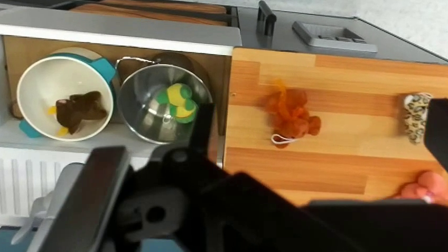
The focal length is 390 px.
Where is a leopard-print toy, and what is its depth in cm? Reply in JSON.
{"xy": [415, 102], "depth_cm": 48.0}
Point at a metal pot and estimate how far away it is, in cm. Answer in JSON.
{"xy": [173, 68], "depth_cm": 57.2}
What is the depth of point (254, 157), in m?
0.52
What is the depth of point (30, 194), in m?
0.56
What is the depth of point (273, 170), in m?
0.52
